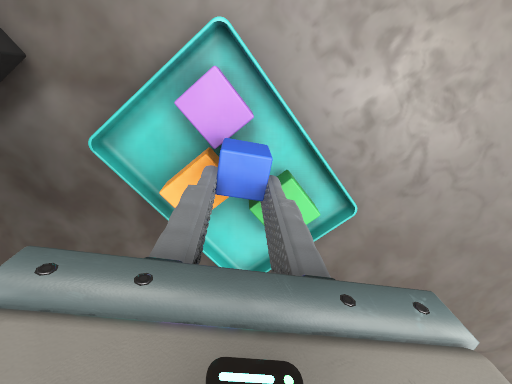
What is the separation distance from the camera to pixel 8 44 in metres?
0.198

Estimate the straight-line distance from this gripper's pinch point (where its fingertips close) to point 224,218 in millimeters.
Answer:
82

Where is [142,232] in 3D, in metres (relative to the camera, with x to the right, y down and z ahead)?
(-0.128, 0.046, 0.284)

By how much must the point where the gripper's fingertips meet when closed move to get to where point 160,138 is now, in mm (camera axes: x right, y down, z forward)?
(-78, -45, 32)

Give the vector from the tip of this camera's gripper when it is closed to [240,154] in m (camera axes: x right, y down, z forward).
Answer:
(0.002, -0.020, -0.031)

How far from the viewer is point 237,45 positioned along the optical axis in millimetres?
211

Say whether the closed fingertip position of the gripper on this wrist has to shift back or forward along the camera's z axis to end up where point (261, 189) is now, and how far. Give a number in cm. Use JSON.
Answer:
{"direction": "back", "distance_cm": 1.9}

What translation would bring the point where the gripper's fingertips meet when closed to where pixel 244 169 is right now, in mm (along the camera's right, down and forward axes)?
(5, -10, -26)

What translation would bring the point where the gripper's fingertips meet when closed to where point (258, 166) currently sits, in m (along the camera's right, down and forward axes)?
(0.015, -0.012, -0.027)

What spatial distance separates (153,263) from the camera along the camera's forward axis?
0.074 m

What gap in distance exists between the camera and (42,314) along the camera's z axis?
54mm

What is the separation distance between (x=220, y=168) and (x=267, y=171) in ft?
0.111

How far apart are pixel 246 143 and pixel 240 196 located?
4.4 centimetres

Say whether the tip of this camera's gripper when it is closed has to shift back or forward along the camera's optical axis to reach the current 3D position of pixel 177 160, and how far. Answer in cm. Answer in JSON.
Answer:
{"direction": "forward", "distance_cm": 4.2}

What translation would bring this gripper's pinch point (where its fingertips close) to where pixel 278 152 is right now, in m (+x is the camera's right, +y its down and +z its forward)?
(0.036, -0.033, 0.044)

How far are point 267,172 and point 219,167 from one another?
1.37 inches

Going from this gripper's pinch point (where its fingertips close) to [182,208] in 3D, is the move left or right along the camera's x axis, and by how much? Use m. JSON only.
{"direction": "left", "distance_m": 0.024}

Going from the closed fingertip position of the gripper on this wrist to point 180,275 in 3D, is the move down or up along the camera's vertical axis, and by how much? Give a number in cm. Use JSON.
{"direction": "down", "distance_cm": 3.0}

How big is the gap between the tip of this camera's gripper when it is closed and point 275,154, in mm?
63

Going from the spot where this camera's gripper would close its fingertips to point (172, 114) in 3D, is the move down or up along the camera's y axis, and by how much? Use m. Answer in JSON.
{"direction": "up", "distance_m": 0.065}
